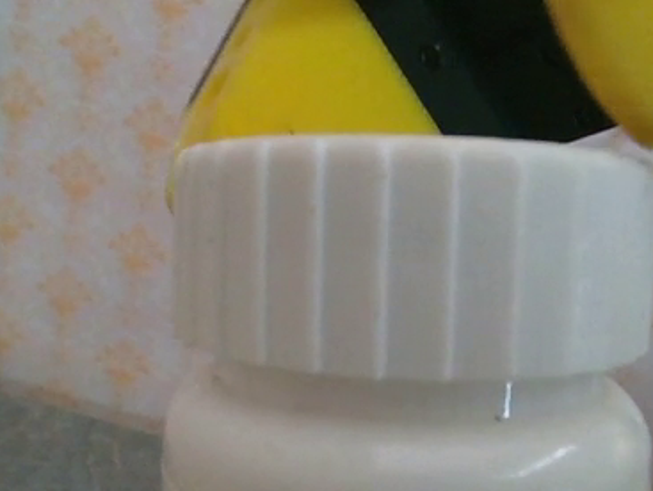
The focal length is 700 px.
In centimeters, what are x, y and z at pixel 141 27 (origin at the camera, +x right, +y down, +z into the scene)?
(-17.2, -20.4, 69.1)

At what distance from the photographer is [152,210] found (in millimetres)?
716

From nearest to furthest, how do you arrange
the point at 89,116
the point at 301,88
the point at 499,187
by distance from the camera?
1. the point at 499,187
2. the point at 301,88
3. the point at 89,116

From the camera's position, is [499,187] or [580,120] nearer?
[499,187]

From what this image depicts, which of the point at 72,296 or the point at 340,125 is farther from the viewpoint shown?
the point at 72,296

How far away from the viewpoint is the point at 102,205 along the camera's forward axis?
72.5cm

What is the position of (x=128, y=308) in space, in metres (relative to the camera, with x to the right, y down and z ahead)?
(-0.203, 0.066, 0.736)

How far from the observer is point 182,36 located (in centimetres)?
68.5

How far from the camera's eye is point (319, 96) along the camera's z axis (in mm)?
127

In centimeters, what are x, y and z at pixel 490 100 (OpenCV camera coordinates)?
(3.6, -3.1, 15.3)

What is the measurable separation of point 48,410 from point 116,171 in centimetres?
24.2

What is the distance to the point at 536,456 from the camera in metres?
0.05

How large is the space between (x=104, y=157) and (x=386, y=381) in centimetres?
71.3

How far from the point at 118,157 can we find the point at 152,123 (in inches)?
1.93

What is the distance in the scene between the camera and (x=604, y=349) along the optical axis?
5.0cm

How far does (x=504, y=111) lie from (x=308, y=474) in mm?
123

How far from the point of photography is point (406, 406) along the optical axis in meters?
0.05

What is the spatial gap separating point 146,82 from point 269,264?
0.69 meters

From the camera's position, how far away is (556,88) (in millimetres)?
143

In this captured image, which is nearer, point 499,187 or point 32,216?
point 499,187

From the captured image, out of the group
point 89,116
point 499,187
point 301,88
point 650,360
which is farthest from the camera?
point 89,116

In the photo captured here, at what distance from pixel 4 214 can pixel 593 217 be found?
78.4cm

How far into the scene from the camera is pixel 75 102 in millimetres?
715
